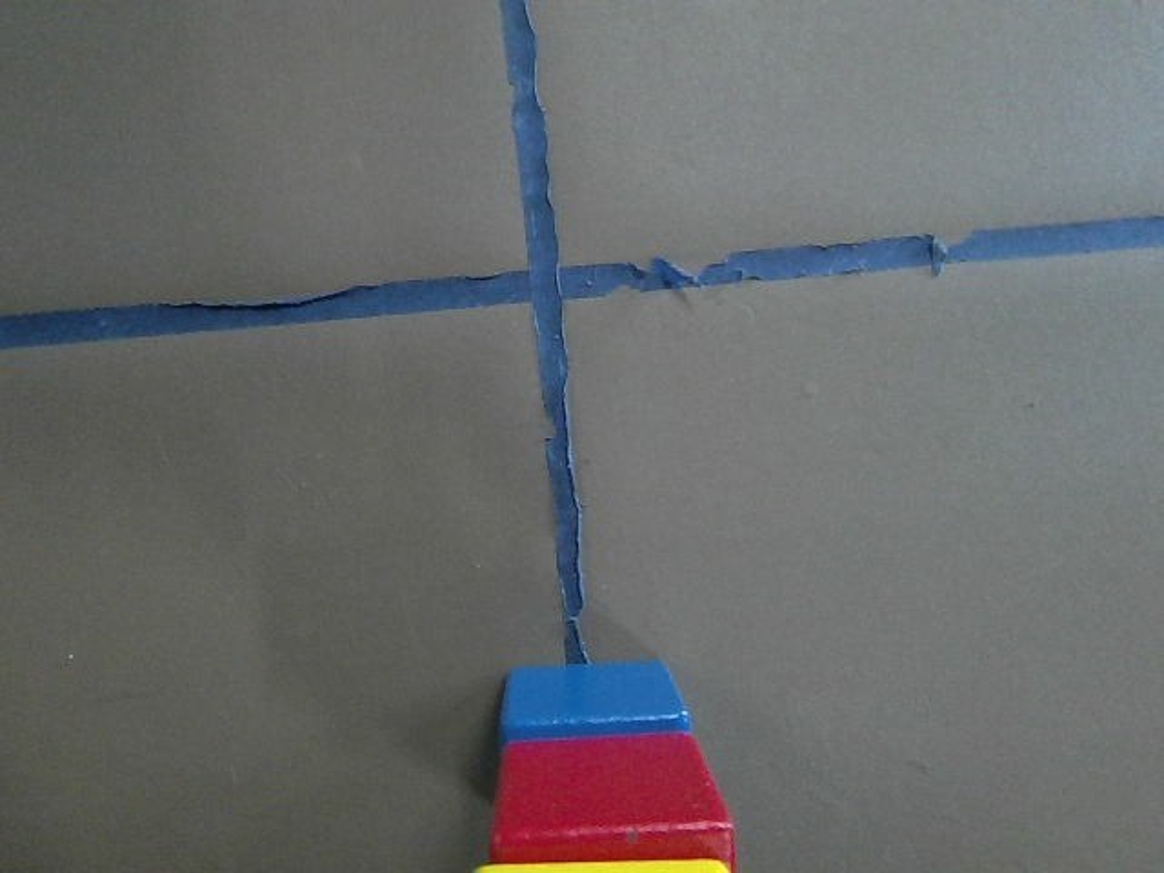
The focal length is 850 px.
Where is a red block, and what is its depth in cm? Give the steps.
Position in the image: (595, 799)
Edge pixels: (496, 796), (723, 801)
Span in pixels = √((723 - 496)² + (801 - 796)²) = 227 px
Actual span ≈ 5.0 cm
Depth = focal length × actual span / span in pixels = 850 × 5.0 / 227 = 18.7 cm
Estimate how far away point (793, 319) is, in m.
0.270
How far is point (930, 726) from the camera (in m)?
0.275
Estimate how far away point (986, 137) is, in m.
0.273
